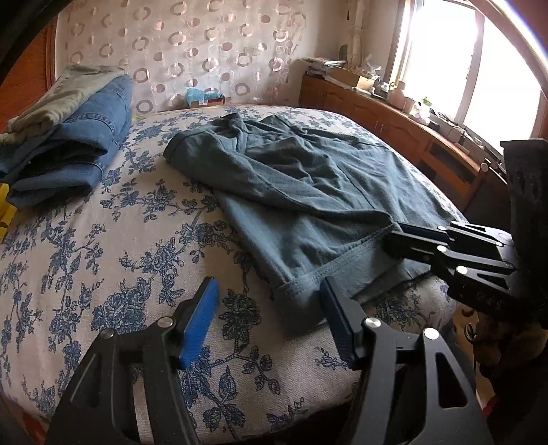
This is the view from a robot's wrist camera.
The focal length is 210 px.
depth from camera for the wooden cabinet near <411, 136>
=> Roughly 100.4 cm.
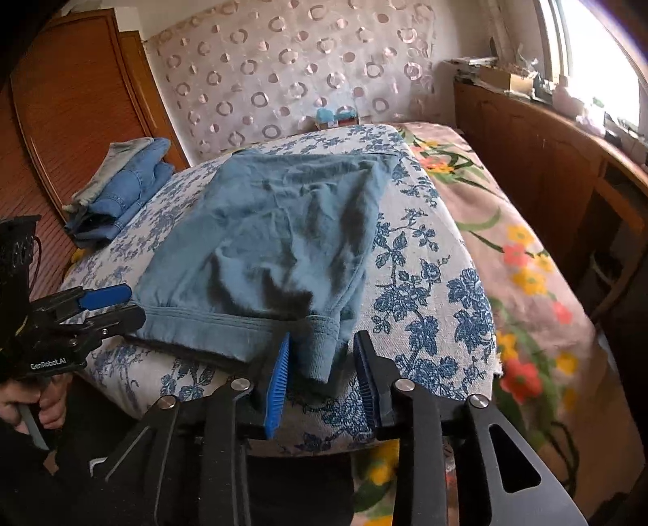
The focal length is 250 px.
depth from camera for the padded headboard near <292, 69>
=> Roughly 155.9 cm.
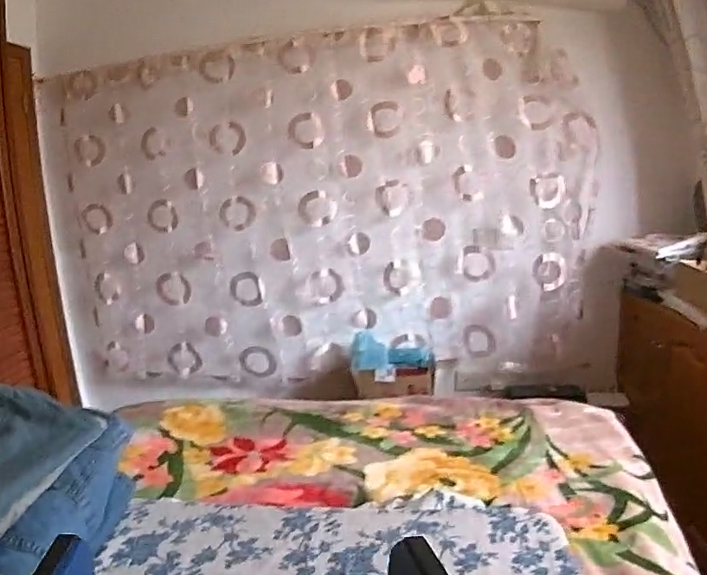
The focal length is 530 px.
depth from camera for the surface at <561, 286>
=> Roughly 214.9 cm.
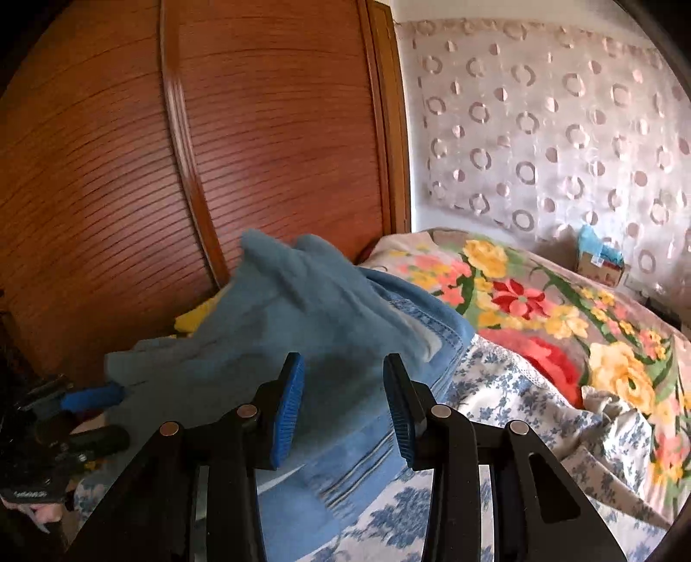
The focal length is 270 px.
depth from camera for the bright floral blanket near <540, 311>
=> Roughly 66.9 cm.
